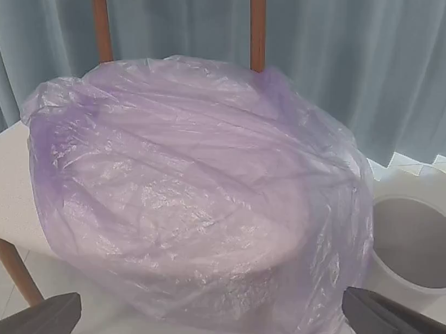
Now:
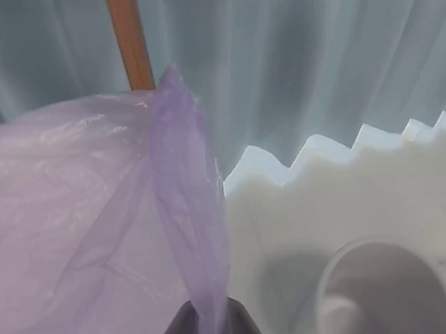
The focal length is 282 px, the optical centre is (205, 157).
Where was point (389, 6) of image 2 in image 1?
[415, 50]
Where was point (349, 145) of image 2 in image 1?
[384, 165]
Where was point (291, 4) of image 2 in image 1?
[344, 42]
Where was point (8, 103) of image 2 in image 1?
hidden
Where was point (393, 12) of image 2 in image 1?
[418, 54]
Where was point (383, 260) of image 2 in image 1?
[409, 222]
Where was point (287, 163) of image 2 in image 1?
hidden
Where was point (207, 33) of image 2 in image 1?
[288, 55]
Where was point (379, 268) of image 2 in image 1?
[407, 233]
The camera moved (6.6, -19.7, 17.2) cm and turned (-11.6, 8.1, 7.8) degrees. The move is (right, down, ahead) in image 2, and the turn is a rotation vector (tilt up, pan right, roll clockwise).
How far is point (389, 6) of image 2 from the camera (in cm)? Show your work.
In image 1: (415, 50)
Lens distortion: too large to triangulate
Depth ~ 48.2 cm
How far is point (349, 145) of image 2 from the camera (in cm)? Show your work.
In image 1: (384, 165)
Lens distortion: too large to triangulate
Depth ~ 78.0 cm
